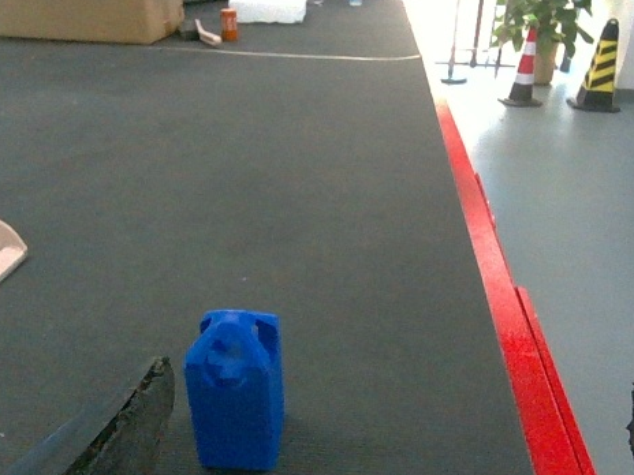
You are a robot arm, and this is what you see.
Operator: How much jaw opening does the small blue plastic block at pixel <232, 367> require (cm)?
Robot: 5.2
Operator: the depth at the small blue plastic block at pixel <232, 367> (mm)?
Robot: 288
